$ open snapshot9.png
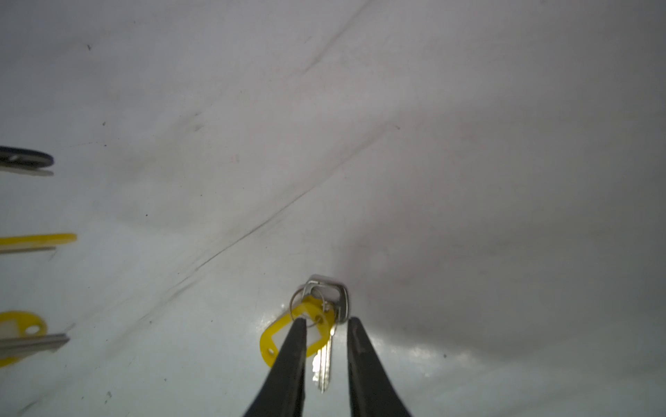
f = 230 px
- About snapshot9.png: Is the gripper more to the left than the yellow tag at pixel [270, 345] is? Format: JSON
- {"result": false}
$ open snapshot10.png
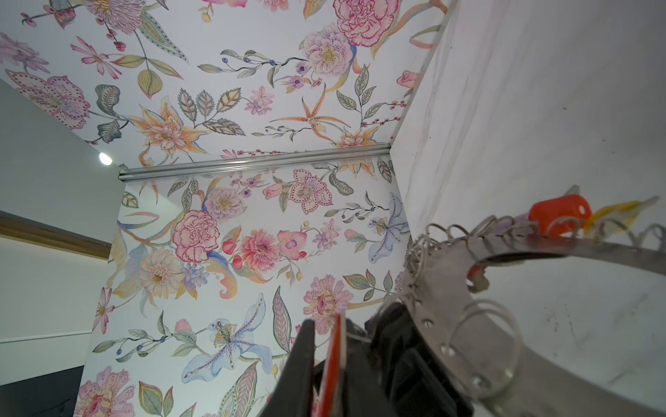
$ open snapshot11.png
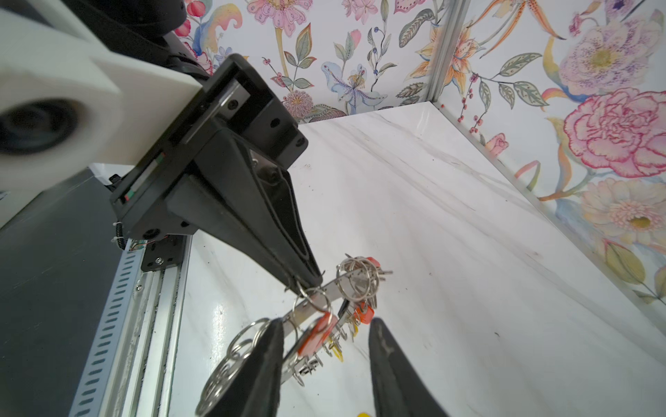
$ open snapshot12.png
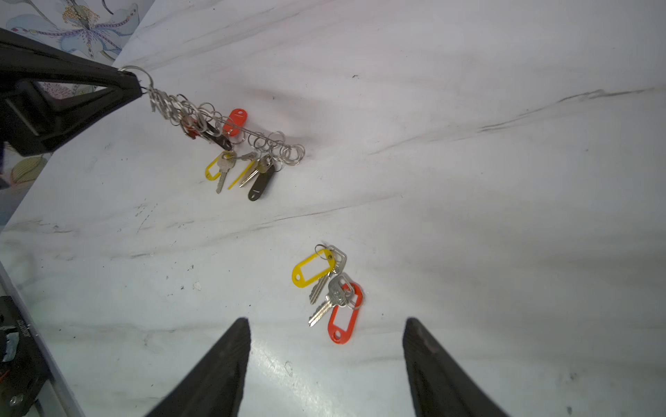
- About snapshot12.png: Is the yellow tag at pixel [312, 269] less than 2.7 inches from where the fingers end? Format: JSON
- {"result": false}
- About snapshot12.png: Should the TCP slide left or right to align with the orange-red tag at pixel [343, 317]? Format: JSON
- {"result": "right"}
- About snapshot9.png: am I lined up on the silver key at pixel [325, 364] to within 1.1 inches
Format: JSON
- {"result": false}
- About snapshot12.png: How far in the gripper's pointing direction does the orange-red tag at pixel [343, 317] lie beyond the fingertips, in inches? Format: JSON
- {"result_in": 3}
